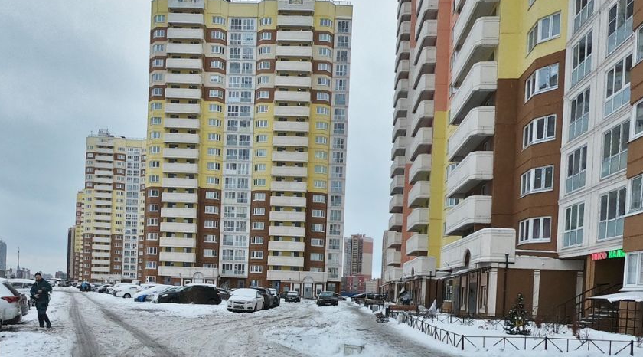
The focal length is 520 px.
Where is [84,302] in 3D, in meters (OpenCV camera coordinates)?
(-15.27, 8.01, 32.53)

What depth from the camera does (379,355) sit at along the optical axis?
12669 mm

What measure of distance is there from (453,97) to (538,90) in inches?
442

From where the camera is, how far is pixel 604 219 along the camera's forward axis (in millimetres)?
23020

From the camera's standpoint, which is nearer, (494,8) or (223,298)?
(494,8)

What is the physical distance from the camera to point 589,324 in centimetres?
2137

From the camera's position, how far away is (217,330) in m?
17.4

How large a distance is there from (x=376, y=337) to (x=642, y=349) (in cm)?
770

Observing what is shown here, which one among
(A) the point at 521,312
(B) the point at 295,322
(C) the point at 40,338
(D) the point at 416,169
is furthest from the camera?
(D) the point at 416,169

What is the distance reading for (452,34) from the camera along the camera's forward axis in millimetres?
42197

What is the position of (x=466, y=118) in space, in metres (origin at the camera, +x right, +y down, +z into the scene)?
(8.86, -3.66, 33.04)

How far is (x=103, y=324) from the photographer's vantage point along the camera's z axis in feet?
58.5

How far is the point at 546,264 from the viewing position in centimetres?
2654

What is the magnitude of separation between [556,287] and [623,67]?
10677 mm

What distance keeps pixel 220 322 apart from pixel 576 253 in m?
16.6

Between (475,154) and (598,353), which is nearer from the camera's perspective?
(598,353)

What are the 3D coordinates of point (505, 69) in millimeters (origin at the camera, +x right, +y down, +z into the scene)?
(10545, -6245, 31208)

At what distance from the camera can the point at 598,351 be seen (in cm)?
1470

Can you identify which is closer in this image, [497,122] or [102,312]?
[102,312]

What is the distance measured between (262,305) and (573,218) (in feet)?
61.2

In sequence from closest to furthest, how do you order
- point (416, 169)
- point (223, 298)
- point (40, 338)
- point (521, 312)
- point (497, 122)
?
point (40, 338) → point (521, 312) → point (497, 122) → point (223, 298) → point (416, 169)

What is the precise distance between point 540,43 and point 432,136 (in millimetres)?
20248

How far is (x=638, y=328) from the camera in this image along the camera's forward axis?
18110 millimetres
